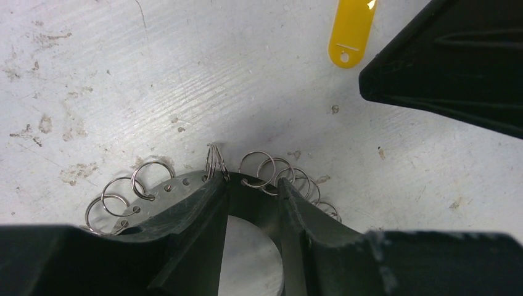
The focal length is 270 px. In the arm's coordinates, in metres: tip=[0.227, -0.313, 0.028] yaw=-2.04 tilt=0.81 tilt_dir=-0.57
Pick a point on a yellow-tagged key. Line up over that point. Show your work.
Yellow-tagged key: pixel (354, 15)
Where the gripper would land: (249, 177)
Offset right in the picture ≈ 0.062 m
Offset up in the picture ≈ 0.097 m
Picture right, in the arm's axes = (cos(yaw), sin(yaw)) = (cos(-2.04), sin(-2.04)) = (-0.452, -0.892)
Picture up, in the arm's axes = (-sin(yaw), cos(yaw)) = (0.892, -0.452)
Move = offset right × picture right + offset up × picture up = 0.062 × (-0.452, -0.892) + 0.097 × (0.892, -0.452) = (0.059, -0.099) m
Target = tip + move = (0.227, -0.313) + (0.059, -0.099) = (0.286, -0.412) m
Length of the move = √(0.059² + (-0.099)²) = 0.115 m
Lined up before the move (within 0.02 m)? 0.115 ≥ 0.02, so no
